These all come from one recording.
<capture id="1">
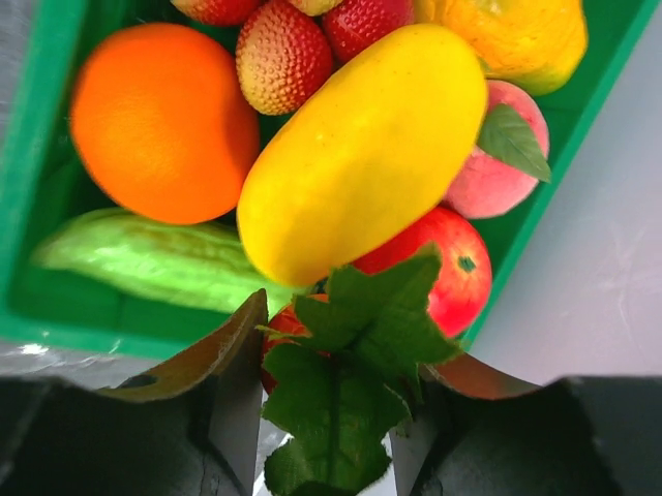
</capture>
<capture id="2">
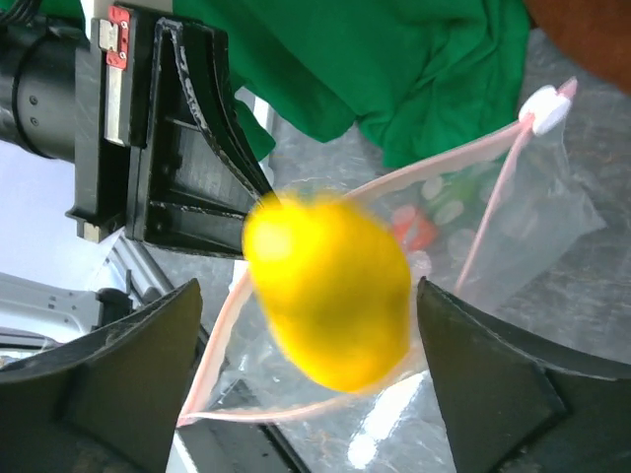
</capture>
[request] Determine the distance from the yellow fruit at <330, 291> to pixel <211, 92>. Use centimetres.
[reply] about 9.9 centimetres
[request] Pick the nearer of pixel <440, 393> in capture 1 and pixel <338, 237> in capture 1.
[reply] pixel <440, 393> in capture 1
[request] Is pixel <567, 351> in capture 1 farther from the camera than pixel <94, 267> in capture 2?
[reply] no
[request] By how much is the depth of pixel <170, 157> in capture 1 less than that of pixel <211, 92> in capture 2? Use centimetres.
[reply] 2.5 centimetres
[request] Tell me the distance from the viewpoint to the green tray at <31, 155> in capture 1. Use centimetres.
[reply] about 13.3 centimetres
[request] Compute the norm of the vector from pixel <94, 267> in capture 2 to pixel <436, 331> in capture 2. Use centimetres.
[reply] about 89.4 centimetres
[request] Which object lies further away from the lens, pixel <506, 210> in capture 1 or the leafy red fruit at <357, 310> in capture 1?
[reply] pixel <506, 210> in capture 1
